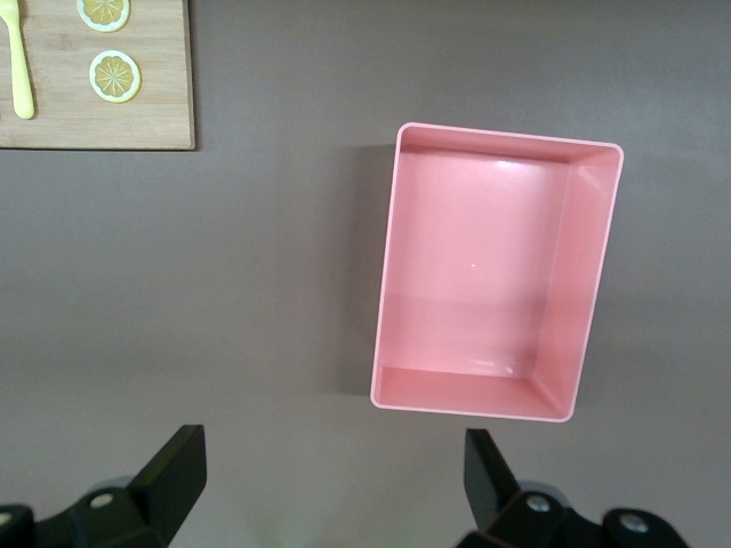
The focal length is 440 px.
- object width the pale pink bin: 25.2 centimeters
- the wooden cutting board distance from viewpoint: 53.8 centimeters
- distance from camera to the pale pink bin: 57.1 centimeters
